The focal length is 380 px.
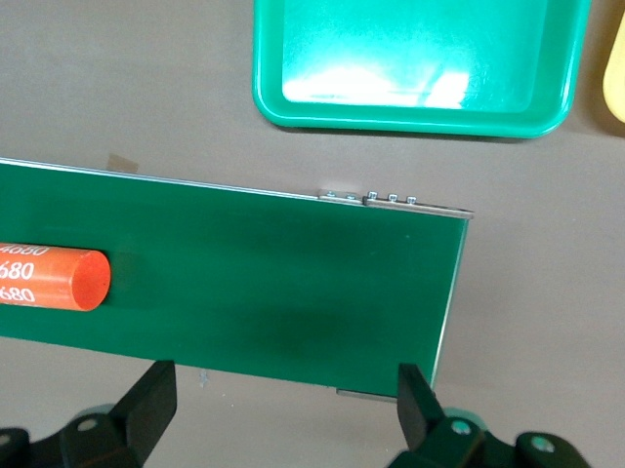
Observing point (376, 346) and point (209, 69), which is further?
point (209, 69)

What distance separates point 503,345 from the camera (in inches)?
14.19

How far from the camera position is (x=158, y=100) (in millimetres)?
340

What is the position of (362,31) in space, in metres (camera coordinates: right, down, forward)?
(0.040, -0.171, 0.314)

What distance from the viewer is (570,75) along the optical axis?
287 mm

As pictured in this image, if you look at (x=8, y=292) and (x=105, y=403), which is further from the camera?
(x=105, y=403)

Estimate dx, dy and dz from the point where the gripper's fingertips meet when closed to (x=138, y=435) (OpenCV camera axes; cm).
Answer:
(-4.5, 0.3, -4.7)

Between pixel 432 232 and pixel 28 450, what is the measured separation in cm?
24.6

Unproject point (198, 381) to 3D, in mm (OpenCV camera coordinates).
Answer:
(-122, 154, 396)

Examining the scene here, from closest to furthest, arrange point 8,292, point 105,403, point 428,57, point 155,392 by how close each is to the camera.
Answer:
1. point 155,392
2. point 8,292
3. point 428,57
4. point 105,403

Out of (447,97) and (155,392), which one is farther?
(447,97)

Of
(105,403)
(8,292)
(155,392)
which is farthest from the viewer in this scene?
(105,403)

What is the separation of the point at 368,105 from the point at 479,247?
162mm

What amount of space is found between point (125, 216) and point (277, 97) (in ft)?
0.52

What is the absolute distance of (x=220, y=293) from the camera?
0.974ft

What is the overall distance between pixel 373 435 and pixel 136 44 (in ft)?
1.45

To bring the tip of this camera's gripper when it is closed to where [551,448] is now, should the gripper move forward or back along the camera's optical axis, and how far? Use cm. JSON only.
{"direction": "back", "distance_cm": 7.0}

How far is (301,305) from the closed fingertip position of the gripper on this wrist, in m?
0.13

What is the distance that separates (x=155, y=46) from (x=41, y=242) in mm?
192

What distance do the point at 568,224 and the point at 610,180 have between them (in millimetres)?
49

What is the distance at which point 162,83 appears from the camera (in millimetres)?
337

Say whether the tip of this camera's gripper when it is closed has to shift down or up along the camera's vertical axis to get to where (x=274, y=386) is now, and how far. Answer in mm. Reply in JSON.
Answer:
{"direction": "down", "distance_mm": 97}

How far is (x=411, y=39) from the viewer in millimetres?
312

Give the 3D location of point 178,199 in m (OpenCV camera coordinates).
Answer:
(-0.103, -0.027, 0.284)

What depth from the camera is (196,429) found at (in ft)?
1.34

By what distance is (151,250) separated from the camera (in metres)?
0.29

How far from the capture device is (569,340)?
0.35 metres
